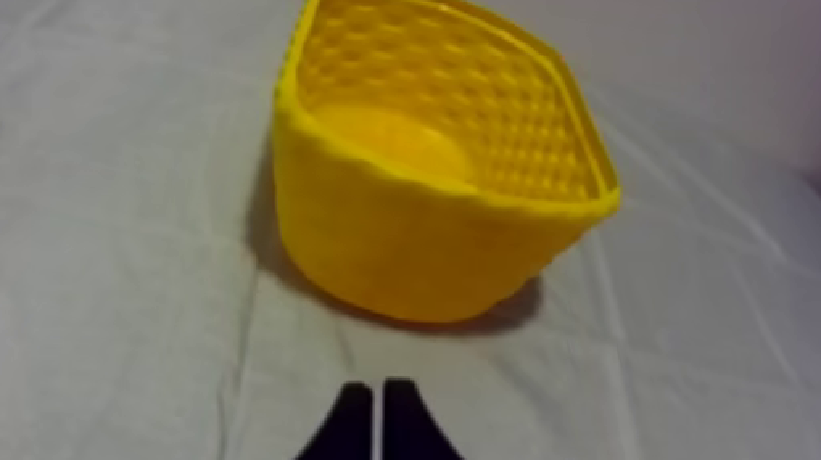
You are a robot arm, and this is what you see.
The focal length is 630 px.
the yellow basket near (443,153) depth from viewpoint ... 45.6 cm
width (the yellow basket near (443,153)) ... 16.0 cm
